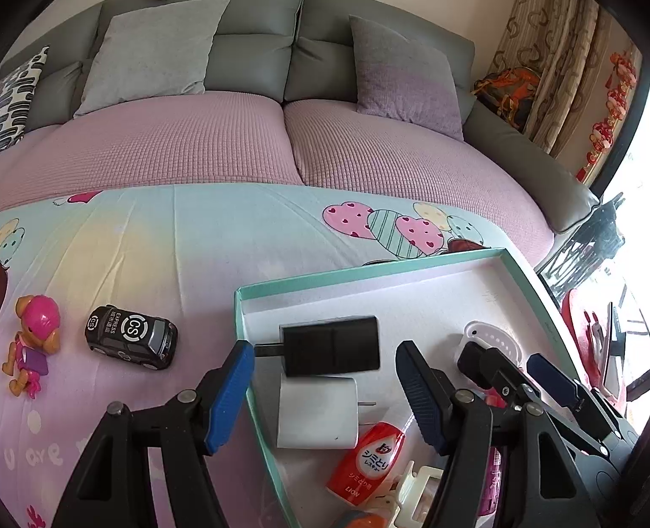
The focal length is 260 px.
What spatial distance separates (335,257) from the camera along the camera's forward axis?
8.89 inches

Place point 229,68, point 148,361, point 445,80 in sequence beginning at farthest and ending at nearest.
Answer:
point 445,80, point 229,68, point 148,361

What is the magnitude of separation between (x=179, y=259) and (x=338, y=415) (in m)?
0.163

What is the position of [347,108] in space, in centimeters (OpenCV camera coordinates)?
(6.2, -42.4, 62.0)

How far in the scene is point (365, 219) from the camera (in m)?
0.272

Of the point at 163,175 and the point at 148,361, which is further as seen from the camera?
the point at 163,175

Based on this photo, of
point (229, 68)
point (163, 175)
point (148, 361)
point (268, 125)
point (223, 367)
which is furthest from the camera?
point (229, 68)

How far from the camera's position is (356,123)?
1.728ft

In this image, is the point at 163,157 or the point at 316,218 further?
the point at 163,157

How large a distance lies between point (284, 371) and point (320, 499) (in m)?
0.081

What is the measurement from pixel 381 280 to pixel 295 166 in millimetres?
290

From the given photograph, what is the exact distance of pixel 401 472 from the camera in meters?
0.118

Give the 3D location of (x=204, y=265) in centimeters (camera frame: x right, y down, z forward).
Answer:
(-9.4, 0.0, 18.9)

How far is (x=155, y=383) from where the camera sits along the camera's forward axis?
0.407 feet

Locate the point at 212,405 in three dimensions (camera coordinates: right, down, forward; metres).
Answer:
(-0.035, 0.044, 0.067)

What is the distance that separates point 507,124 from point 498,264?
0.957 meters

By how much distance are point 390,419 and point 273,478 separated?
7.3 centimetres

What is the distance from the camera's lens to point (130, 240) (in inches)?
7.25

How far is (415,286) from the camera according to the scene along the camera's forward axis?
0.218 m

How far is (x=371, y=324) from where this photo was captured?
0.439ft

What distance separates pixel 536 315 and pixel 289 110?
0.730 metres

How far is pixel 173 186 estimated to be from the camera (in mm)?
248

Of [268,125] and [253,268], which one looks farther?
[268,125]
